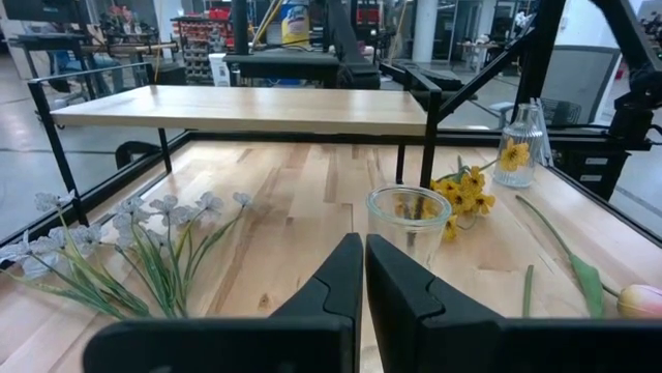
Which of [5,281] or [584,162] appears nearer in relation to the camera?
[5,281]

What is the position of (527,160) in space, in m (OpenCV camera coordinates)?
(0.323, -0.050, 0.556)

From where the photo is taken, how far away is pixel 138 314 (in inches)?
12.59

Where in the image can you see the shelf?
[238, 107]

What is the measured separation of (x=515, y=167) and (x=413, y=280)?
1.851 ft

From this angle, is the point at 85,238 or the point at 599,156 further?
the point at 599,156

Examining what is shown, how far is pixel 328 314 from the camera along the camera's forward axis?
0.190 ft

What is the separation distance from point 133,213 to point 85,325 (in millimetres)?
126

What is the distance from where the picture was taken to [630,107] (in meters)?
0.716

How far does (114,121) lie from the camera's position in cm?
46.2

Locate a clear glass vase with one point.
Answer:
[408,224]

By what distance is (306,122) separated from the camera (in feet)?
1.448

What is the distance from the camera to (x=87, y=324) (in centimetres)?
31.0

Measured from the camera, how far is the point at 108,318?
320 mm

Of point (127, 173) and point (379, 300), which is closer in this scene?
point (379, 300)

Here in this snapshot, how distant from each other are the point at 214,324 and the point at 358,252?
0.058 m

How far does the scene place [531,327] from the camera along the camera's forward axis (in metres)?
0.035

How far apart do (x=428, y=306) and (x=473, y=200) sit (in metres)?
0.437

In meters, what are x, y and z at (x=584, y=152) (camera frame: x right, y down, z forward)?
(0.565, -0.083, 0.746)
